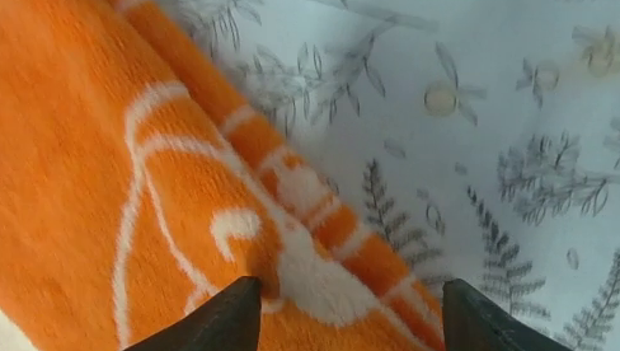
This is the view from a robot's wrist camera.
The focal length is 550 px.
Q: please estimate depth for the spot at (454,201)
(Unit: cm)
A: 15.7 cm
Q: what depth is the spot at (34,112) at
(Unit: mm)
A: 182 mm
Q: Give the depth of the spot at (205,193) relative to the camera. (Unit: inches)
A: 6.2 in
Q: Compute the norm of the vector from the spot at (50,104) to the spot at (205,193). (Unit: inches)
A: 2.4 in
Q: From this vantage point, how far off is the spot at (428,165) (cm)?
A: 15.8 cm
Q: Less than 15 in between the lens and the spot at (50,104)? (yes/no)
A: yes
